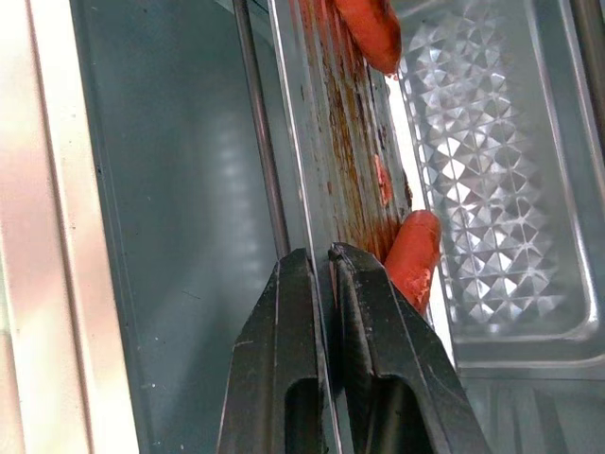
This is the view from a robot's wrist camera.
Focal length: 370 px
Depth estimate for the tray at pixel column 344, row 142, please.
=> 14 cm
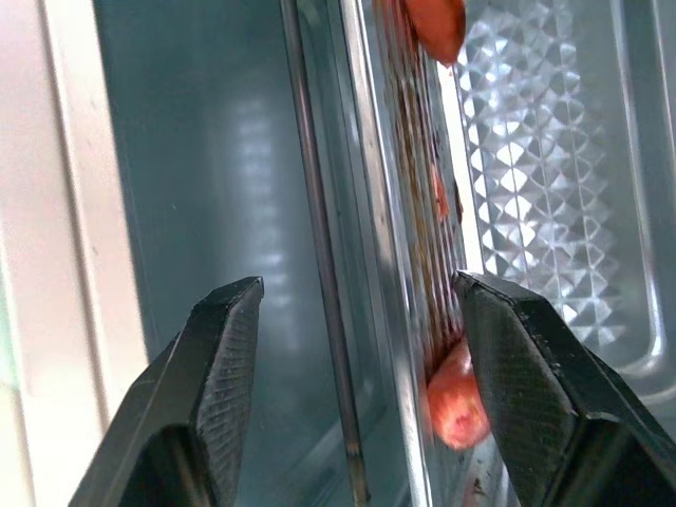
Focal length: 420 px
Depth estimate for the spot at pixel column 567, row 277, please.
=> 24 cm
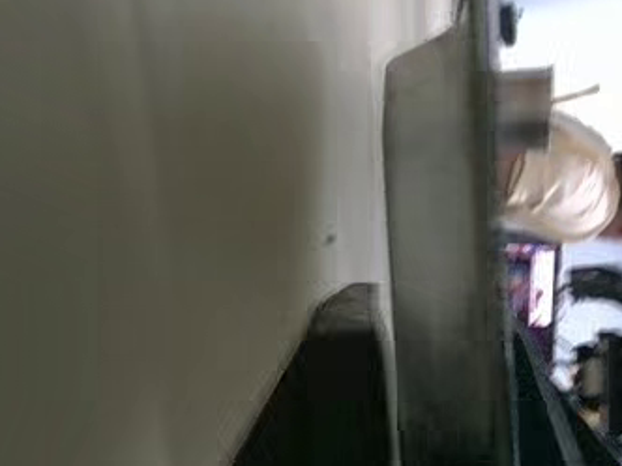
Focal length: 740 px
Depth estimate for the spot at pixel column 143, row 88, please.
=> 10 cm
